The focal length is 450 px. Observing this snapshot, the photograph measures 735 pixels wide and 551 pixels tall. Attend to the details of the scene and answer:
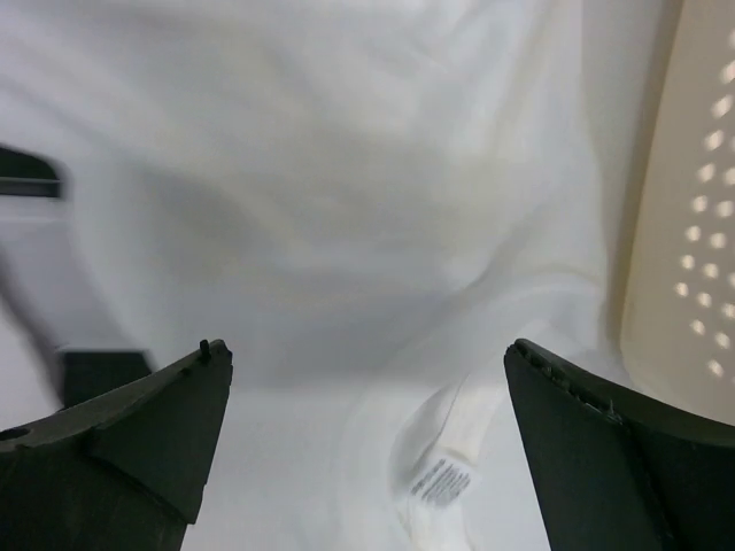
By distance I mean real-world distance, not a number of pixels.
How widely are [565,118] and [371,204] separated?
8.1 cm

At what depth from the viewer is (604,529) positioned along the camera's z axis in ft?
0.284

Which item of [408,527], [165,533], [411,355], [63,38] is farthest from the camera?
[408,527]

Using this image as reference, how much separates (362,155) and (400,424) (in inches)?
4.79

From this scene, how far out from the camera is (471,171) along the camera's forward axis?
0.174 m

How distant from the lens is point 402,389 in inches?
8.00

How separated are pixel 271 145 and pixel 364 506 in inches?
6.92

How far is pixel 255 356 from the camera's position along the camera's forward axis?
0.190 meters

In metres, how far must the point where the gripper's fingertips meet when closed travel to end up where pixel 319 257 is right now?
0.048

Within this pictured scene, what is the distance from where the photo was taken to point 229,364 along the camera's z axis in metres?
0.146

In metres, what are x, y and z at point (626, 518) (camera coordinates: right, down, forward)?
(0.045, 0.043, 0.079)

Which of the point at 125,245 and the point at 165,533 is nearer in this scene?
the point at 165,533

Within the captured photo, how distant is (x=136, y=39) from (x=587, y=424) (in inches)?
6.83

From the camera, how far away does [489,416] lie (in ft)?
0.699

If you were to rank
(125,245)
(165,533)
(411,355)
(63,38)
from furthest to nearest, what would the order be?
(411,355)
(125,245)
(63,38)
(165,533)

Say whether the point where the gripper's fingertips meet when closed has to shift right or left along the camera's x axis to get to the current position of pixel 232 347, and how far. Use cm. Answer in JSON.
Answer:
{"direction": "left", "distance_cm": 5.7}

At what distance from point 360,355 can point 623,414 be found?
0.124m

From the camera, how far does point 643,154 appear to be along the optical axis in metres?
0.179

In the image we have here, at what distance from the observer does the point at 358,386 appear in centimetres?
20.0

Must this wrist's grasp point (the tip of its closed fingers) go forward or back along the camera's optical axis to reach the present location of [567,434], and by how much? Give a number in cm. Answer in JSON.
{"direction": "back", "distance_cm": 4.6}

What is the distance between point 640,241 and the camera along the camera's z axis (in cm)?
18.0

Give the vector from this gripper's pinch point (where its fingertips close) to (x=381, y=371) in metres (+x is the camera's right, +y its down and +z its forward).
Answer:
(0.006, 0.018, 0.050)

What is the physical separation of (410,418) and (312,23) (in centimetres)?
16.6

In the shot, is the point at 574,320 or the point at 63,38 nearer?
the point at 63,38

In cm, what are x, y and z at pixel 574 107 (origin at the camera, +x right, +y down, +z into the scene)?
(7.7, -6.5, 17.0)

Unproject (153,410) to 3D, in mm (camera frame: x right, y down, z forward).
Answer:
(-46, 28, 95)

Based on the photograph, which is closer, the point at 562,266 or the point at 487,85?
the point at 487,85
